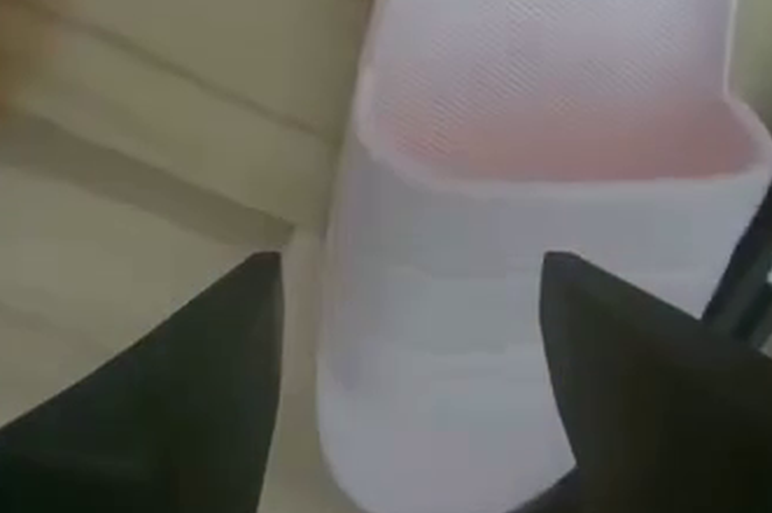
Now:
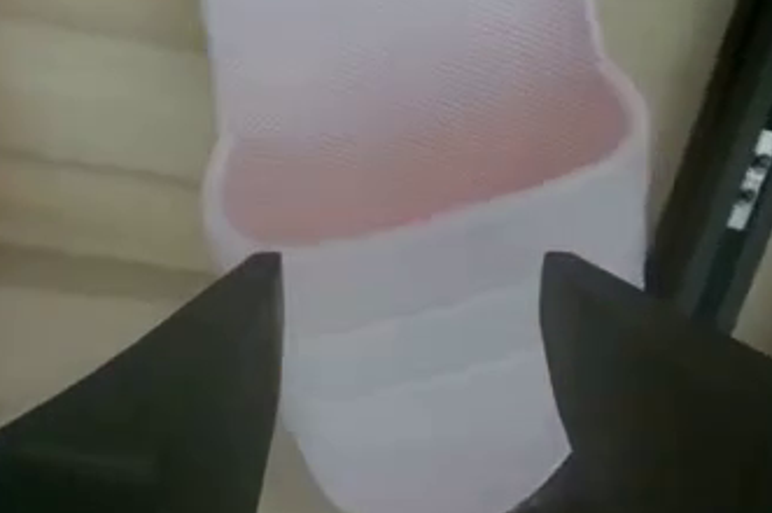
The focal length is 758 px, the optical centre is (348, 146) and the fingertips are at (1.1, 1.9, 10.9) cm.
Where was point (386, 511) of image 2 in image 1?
[387, 492]
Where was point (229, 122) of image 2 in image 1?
[379, 59]
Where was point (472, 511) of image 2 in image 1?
[471, 508]
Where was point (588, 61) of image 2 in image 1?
[710, 83]
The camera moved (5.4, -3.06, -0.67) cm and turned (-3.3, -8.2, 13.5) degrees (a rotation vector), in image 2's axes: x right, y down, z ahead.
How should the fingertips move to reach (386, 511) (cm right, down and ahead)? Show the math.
Same point in image 1: (387, 492)
Lens distortion: small
Without the rotation = (387, 492) rotated by (3.3, 8.2, -13.5) degrees = (570, 418)
Shift in x = 570 - 386 = 184 px
Pixels from centre = 570 - 348 = 222 px
Depth = (focal length * move right - pixels from centre * move ahead) / shift = (758 * 5.4 - 222 * (-0.67)) / 184 = (4093.2 - (-148.74)) / 184 = 4241.94 / 184 = 23.1 cm
Right of the camera = (x - centre x) * depth / focal length = (386 - 348) * 23.1 / 758 = 1.2 cm
Down from the camera = (y - centre y) * depth / focal length = (511 - 146) * 23.1 / 758 = 11.1 cm
Offset = (right, down, depth) - fingertips = (1.2, 11.1, 23.1) - (1.1, 1.9, 10.9) = (0.1, 9.2, 12.2) cm
Between the fingers? no
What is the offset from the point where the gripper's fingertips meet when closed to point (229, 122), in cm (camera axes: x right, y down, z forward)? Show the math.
Same point in image 1: (379, 59)
Lens distortion: small
Without the rotation = (379, 59) rotated by (3.3, 8.2, -13.5) degrees = (462, -5)
Shift in x = 462 - 229 = 233 px
Pixels from centre = 462 - 348 = 114 px
Depth = (focal length * move right - pixels from centre * move ahead) / shift = (758 * 5.4 - 114 * (-0.67)) / 233 = (4093.2 - (-76.38)) / 233 = 4169.58 / 233 = 17.9 cm
Right of the camera = (x - centre x) * depth / focal length = (229 - 348) * 17.9 / 758 = -2.8 cm
Down from the camera = (y - centre y) * depth / focal length = (122 - 146) * 17.9 / 758 = -0.6 cm
Offset = (right, down, depth) - fingertips = (-2.8, -0.6, 17.9) - (1.1, 1.9, 10.9) = (-3.9, -2.5, 7.0) cm
Between the fingers? no
